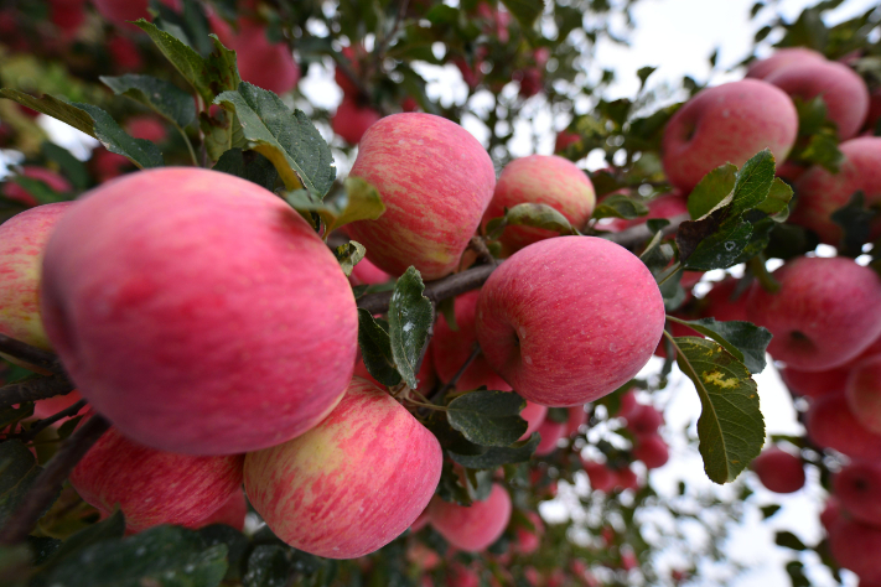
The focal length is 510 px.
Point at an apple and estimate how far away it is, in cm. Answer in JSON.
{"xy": [197, 311], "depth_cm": 13.8}
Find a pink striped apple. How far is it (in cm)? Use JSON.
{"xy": [346, 477], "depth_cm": 18.5}
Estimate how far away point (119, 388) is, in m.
0.140
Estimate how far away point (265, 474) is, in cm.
19.2
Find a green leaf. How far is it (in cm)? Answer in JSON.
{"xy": [91, 125], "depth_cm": 21.6}
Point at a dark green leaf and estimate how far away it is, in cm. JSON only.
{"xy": [723, 408], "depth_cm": 22.9}
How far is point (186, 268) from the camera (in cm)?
13.7
